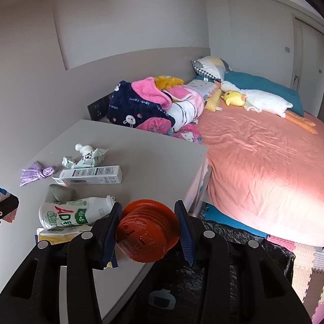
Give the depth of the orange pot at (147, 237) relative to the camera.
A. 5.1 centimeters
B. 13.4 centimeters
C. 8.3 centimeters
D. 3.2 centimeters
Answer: C
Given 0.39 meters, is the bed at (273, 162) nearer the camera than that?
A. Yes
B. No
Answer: B
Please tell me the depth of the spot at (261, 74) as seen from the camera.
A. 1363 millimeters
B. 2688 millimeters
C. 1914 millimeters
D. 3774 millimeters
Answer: C
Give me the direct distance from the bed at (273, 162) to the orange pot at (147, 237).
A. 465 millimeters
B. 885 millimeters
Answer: B
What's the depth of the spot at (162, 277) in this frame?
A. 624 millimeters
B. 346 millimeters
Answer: B
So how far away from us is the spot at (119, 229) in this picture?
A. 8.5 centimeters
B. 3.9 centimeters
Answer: A
